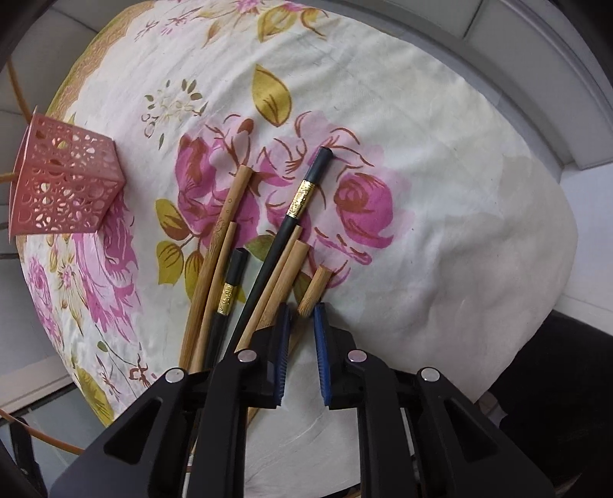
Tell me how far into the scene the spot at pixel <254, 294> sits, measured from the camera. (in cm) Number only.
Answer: 12.9
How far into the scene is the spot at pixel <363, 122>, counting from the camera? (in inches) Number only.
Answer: 4.5
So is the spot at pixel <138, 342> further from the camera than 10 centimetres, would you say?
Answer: yes
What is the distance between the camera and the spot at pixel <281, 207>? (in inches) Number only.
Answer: 5.0
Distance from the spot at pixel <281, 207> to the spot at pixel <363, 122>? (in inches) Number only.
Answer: 2.6
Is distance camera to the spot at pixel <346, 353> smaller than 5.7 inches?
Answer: yes
